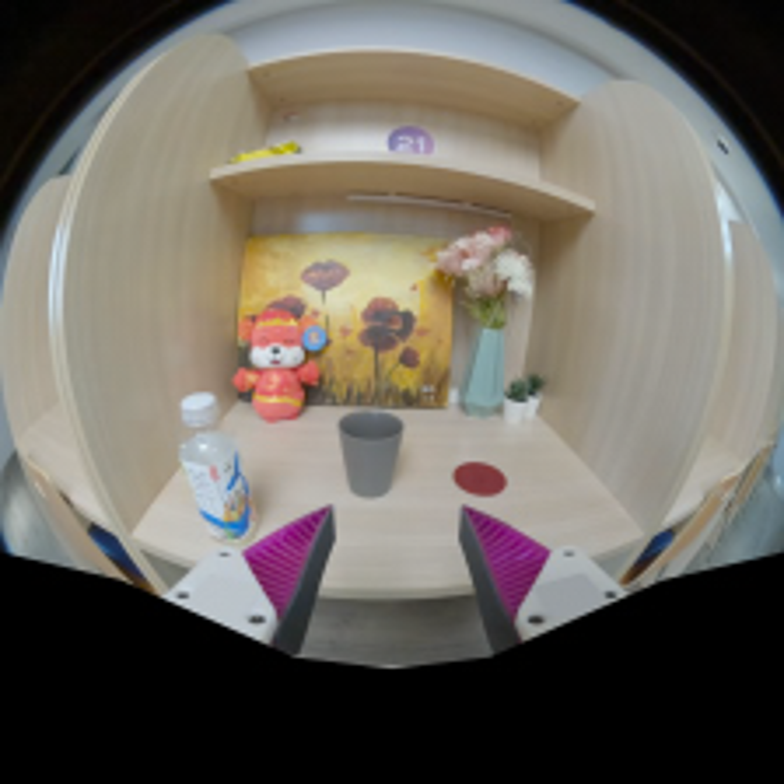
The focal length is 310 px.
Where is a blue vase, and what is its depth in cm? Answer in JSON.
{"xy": [484, 362], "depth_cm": 63.6}
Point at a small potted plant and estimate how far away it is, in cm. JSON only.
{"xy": [523, 400], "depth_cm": 65.0}
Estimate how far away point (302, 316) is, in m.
0.636
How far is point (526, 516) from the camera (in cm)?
38.3
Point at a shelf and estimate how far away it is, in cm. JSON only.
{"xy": [393, 169], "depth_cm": 43.5}
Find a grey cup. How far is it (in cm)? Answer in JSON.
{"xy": [369, 449], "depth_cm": 37.1}
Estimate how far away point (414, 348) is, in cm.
68.1
